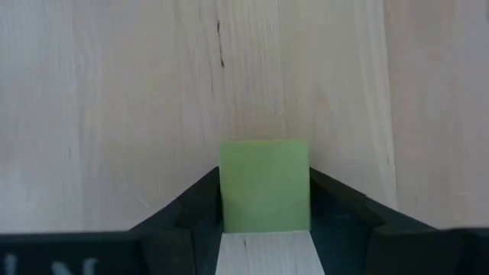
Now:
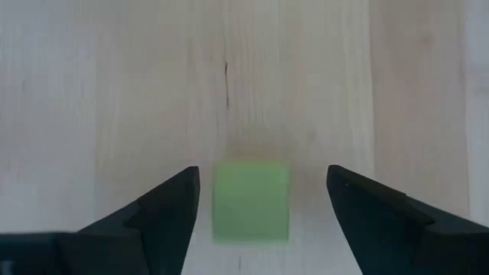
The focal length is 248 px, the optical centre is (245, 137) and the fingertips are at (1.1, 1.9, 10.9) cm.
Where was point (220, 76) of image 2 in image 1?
[212, 34]
